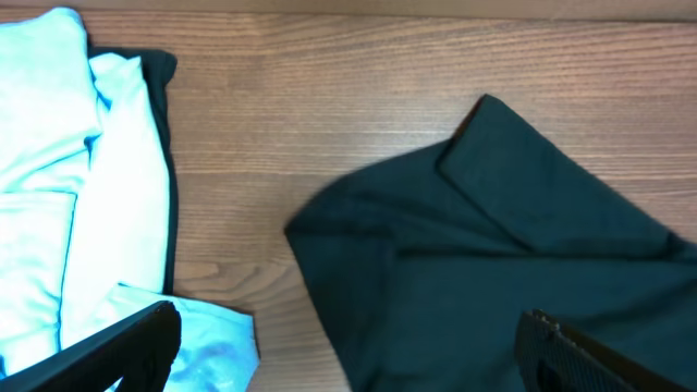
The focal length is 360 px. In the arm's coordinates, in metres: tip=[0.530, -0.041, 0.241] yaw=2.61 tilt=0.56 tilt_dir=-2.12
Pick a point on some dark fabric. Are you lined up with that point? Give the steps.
Dark fabric: pixel (471, 233)
Going straight down, the gripper lands at: (346, 258)
Gap right in the image ≈ 0.119 m
Gap up in the image ≈ 0.024 m
Image right, in the arm's axes = (cos(yaw), sin(yaw)) = (cos(2.61), sin(2.61)) = (-0.862, 0.507)
Image up, in the arm's axes = (-sin(yaw), cos(yaw)) = (-0.507, -0.862)
Move = gap right · image right + gap up · image up = 0.119 · (-0.862, 0.507) + 0.024 · (-0.507, -0.862) = (-0.115, 0.040) m
Goal = tip + move = (0.530, -0.041) + (-0.115, 0.040) = (0.415, -0.001) m
Length of the move = √((-0.115)² + 0.040²) = 0.122 m
Lined up (within 0.02 m)? 0.122 ≥ 0.02, so no
